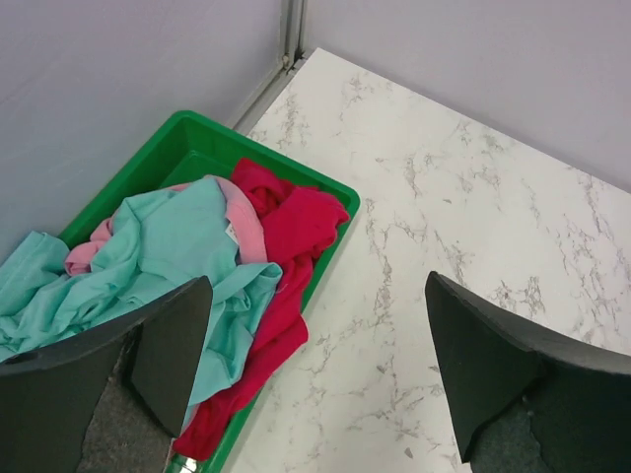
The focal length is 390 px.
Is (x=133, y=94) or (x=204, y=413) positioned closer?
(x=204, y=413)

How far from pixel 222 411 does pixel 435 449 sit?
8.84 inches

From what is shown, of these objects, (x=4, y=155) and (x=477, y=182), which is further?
(x=477, y=182)

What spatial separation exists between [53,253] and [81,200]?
0.214 feet

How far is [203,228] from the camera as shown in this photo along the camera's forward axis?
1.242ft

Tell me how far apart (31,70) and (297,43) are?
1.451 ft

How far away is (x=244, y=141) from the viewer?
45.8 cm

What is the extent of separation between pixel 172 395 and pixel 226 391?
0.796 ft

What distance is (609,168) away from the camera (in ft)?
1.91

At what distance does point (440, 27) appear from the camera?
0.53 m

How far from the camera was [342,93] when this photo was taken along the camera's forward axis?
1.959ft

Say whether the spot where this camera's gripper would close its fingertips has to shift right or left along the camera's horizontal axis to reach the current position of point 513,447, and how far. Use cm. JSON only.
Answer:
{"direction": "right", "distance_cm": 4.3}

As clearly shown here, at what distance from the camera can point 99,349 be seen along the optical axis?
0.08m

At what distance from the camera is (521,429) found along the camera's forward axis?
80mm

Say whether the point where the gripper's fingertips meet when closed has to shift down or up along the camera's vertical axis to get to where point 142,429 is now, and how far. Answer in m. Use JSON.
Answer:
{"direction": "down", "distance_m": 0.028}

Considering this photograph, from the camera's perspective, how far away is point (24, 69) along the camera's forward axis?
0.27 m

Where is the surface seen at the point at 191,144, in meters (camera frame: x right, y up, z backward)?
(-0.166, 0.120, -0.494)

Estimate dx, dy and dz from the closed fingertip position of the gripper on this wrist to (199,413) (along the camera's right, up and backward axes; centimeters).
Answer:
(-10.8, -13.9, -19.6)

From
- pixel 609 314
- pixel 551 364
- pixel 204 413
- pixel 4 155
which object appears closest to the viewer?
pixel 551 364

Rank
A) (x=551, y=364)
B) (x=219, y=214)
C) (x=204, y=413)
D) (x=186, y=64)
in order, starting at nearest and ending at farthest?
(x=551, y=364) < (x=204, y=413) < (x=219, y=214) < (x=186, y=64)

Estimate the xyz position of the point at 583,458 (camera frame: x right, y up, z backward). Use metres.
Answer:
(0.044, -0.037, -0.064)

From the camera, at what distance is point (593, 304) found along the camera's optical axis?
1.626ft

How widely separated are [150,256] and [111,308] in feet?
0.20

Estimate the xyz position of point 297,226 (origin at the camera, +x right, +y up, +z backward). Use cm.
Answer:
(-2.3, 1.2, -37.6)

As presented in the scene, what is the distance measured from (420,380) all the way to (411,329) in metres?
0.06

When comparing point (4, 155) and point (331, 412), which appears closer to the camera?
point (4, 155)

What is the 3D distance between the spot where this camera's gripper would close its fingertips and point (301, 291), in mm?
222
